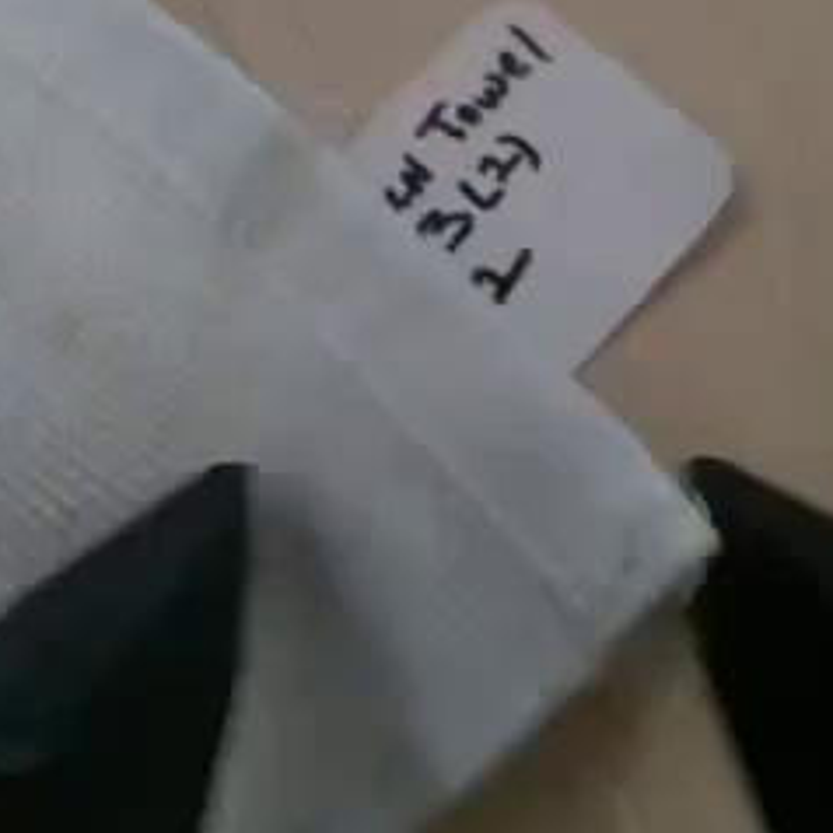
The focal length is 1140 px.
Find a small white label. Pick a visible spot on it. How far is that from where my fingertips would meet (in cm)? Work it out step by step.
Where the fingertips would meet: pixel (481, 515), depth ≈ 10.9 cm
Small white label: pixel (544, 197), depth ≈ 12.0 cm
Ahead = object depth - fingertip depth = 12.0 - 10.9 = 1.1 cm
Right of the fingertips ≈ 0.8 cm
Down from the fingertips ≈ -3.2 cm
Total distance = sqrt(ahead^2 + right^2 + down^2) = sqrt(1.1^2 + 0.8^2 + (-3.2)^2) = 3.5 cm
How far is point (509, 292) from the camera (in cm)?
11.8
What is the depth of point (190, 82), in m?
0.12
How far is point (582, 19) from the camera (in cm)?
12.4
